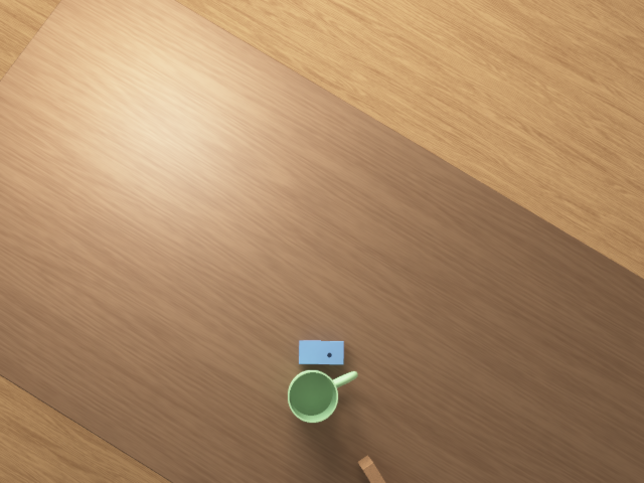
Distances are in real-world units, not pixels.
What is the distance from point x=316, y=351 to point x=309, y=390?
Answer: 6.1 cm
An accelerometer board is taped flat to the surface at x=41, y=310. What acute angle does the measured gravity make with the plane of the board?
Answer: 90 degrees
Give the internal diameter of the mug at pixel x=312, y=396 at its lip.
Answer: 6.8 cm
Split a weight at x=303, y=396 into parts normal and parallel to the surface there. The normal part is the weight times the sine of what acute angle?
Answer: 90 degrees
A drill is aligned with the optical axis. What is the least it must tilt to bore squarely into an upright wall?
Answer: 80 degrees
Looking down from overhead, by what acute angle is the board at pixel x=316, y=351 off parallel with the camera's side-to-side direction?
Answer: 1 degree
